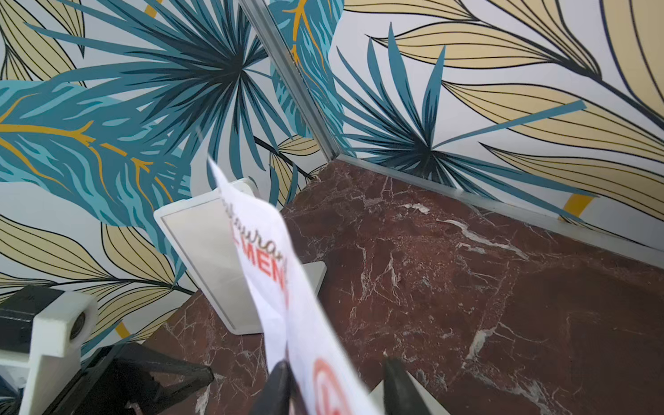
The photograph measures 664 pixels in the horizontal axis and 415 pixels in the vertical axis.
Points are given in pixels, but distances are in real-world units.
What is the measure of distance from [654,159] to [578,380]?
0.20 metres

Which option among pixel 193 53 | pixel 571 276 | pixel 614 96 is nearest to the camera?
pixel 614 96

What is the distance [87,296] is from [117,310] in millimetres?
479

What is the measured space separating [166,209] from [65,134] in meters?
0.26

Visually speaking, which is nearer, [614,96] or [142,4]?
[614,96]

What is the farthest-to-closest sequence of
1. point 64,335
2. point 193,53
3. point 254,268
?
point 193,53
point 64,335
point 254,268

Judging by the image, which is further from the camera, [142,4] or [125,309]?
[125,309]

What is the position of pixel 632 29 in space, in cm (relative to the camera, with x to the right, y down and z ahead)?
(23.4, -12.9, 23.0)

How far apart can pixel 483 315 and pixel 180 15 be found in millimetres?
644

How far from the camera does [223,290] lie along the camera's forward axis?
0.45m

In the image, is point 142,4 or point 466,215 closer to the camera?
point 466,215

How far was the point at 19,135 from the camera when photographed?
1.512 feet

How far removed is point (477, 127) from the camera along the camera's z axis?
397mm

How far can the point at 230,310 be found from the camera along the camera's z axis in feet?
1.53

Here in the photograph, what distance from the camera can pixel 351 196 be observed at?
1.969 feet

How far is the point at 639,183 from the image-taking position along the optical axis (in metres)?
0.29

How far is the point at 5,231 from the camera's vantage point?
1.587 ft

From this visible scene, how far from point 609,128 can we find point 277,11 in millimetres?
543

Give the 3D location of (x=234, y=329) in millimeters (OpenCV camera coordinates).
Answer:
(-156, 180, 486)

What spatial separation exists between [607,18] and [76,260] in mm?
783

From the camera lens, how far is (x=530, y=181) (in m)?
0.39

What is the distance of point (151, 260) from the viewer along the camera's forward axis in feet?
2.04

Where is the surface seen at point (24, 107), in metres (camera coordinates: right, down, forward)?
(-0.462, -0.140, 0.455)
